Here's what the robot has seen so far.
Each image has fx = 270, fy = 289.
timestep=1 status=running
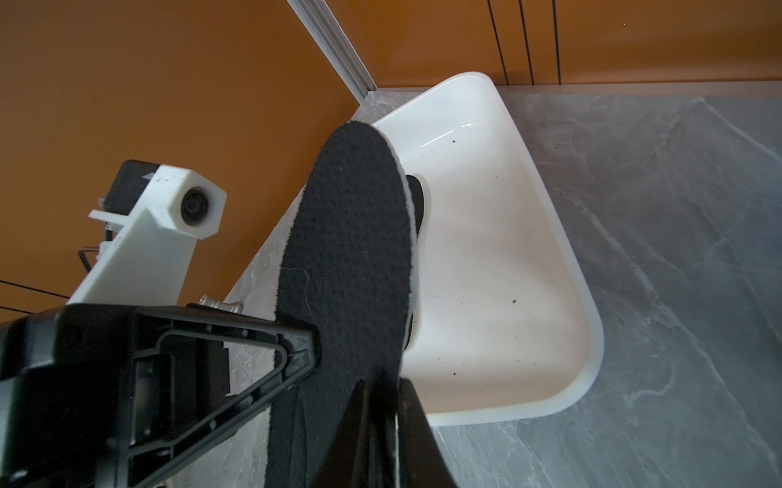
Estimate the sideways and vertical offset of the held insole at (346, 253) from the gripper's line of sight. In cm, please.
left 1.6 cm, then up 3.1 cm
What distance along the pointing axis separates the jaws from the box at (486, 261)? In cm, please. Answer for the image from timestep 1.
19.3 cm
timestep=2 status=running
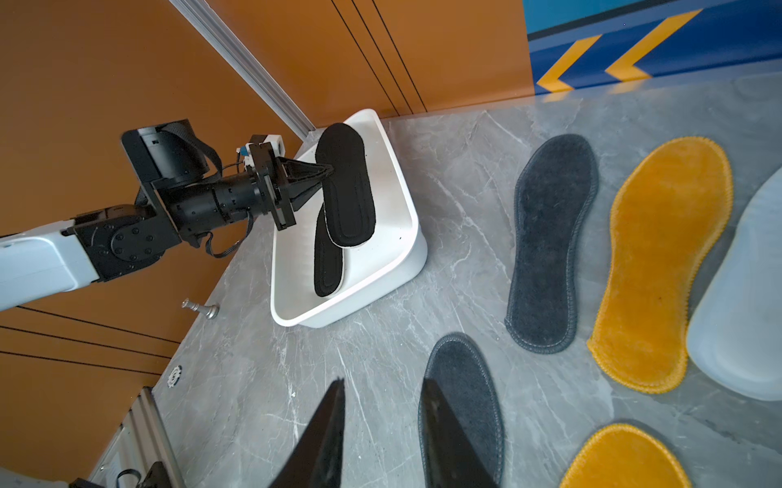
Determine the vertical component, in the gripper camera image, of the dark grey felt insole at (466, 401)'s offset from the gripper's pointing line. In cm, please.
down 17.7 cm
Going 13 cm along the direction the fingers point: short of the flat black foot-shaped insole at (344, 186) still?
yes
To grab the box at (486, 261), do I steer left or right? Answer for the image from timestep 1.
right
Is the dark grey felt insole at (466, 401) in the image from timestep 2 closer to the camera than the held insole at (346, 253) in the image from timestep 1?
no
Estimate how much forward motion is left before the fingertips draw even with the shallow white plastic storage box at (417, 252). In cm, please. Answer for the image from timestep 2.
23.5 cm
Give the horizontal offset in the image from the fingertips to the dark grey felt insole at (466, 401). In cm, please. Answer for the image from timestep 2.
right 8.4 cm
